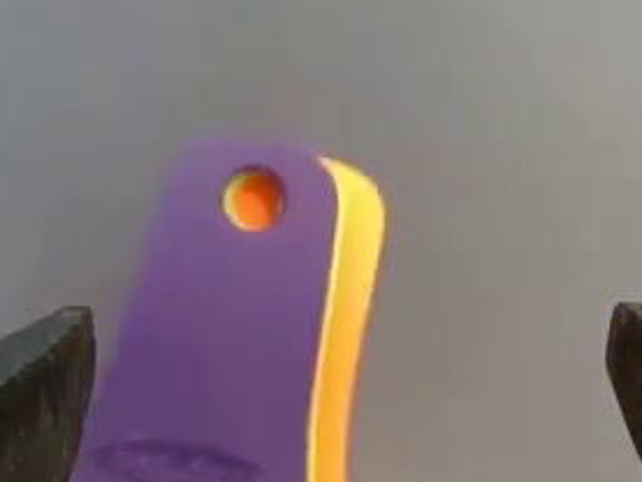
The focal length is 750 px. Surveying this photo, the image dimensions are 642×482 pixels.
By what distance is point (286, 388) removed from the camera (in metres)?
0.127

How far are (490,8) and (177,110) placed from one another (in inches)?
3.03

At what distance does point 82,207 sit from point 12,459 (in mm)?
101

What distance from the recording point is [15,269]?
17.4 centimetres

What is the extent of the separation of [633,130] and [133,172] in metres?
0.120

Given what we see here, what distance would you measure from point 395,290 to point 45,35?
0.329ft

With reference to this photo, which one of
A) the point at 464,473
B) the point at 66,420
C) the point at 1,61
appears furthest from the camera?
the point at 464,473

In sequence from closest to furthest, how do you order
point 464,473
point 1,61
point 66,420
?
1. point 66,420
2. point 1,61
3. point 464,473

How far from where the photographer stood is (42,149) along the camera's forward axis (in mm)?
171

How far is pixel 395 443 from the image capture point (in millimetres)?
190

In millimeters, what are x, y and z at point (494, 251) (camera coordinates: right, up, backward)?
(42, -2, -186)

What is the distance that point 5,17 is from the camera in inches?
6.58

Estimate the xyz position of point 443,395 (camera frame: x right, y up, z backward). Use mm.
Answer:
(30, -38, -189)

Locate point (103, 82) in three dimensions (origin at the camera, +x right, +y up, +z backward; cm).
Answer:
(-5.0, 3.6, -17.1)

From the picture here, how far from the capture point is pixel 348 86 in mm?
177

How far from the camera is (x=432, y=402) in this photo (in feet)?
0.621

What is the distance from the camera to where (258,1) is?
172 mm

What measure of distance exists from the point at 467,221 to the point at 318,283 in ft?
0.217

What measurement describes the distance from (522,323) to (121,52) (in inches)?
4.55

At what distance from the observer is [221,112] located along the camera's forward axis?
0.572 ft

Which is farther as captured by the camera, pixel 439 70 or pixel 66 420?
pixel 439 70

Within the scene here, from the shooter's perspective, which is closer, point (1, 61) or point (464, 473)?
point (1, 61)
